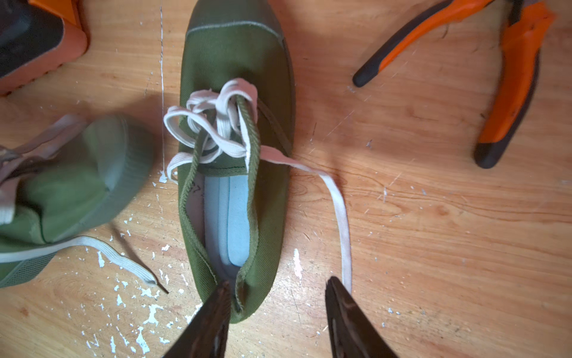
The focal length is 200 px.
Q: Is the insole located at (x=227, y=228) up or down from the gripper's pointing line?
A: down
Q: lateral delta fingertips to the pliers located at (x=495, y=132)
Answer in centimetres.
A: 16.0 centimetres right
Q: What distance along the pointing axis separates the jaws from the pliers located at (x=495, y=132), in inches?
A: roughly 3.4 inches
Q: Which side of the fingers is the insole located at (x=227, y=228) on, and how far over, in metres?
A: 0.050 metres left
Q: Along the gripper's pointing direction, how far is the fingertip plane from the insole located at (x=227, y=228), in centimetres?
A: roughly 8.4 centimetres
